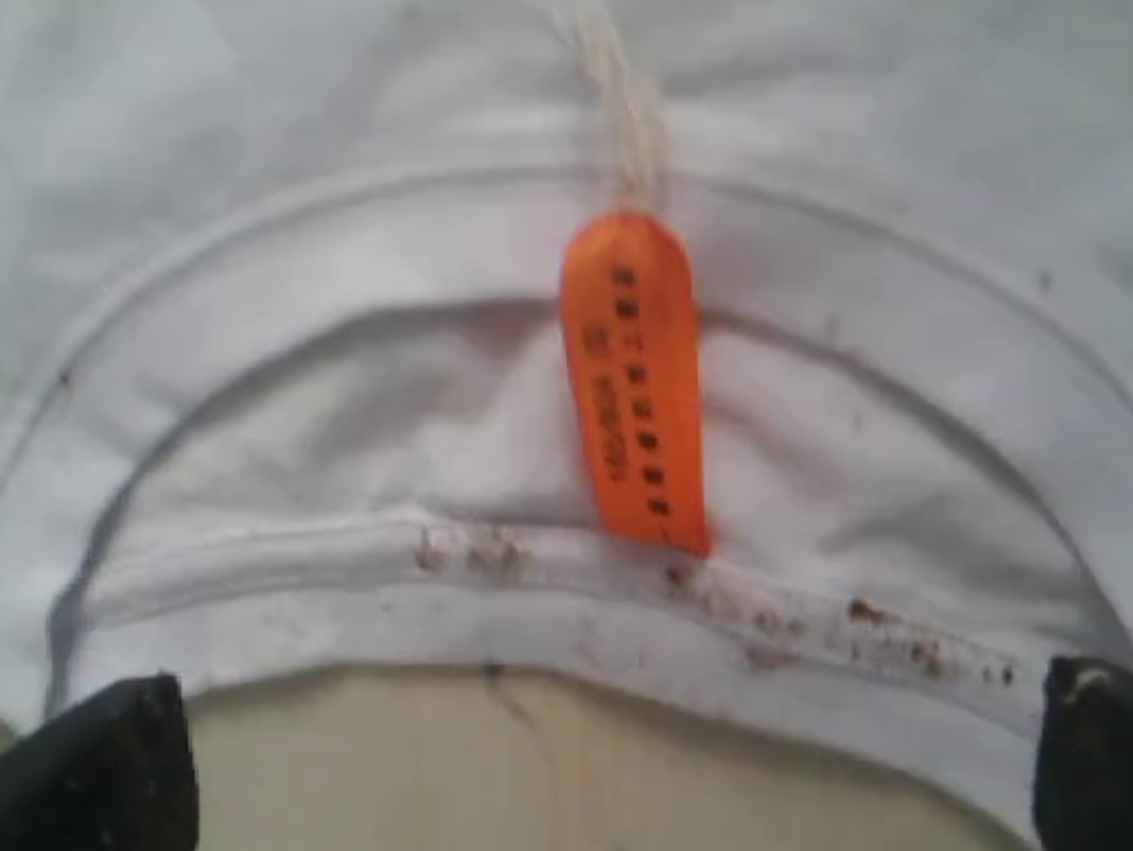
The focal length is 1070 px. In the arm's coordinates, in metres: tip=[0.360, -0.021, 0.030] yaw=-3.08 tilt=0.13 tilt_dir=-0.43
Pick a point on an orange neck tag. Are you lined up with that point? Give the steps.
Orange neck tag: at (626, 278)
Going straight down, the gripper lands at: (643, 588)
Offset right in the image ~ -0.002 m
Offset up in the image ~ 0.048 m
Image right, in the arm's axes = (cos(yaw), sin(yaw)) = (cos(-3.08), sin(-3.08)) = (-0.998, -0.062)
Image up, in the arm's axes = (-sin(yaw), cos(yaw)) = (0.062, -0.998)
Move = offset right * image right + offset up * image up = -0.002 * (-0.998, -0.062) + 0.048 * (0.062, -0.998) = (0.005, -0.048) m
Target = tip + move = (0.360, -0.021) + (0.005, -0.048) = (0.365, -0.069) m
Length of the move = sqrt(0.005**2 + (-0.048)**2) = 0.048 m
Lined up (within 0.02 m)? 0.048 >= 0.02, so no
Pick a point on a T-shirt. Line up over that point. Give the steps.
T-shirt: at (241, 429)
Going straight down, the gripper lands at: (643, 588)
Offset right in the image ~ -0.063 m
Offset up in the image ~ 0.022 m
Image right, in the arm's axes = (cos(yaw), sin(yaw)) = (cos(-3.08), sin(-3.08)) = (-0.998, -0.062)
Image up, in the arm's axes = (-sin(yaw), cos(yaw)) = (0.062, -0.998)
Move = offset right * image right + offset up * image up = -0.063 * (-0.998, -0.062) + 0.022 * (0.062, -0.998) = (0.064, -0.018) m
Target = tip + move = (0.360, -0.021) + (0.064, -0.018) = (0.424, -0.039) m
Length of the move = sqrt(0.064**2 + (-0.018)**2) = 0.066 m
Lined up before the move (within 0.02 m)? 0.066 >= 0.02, so no
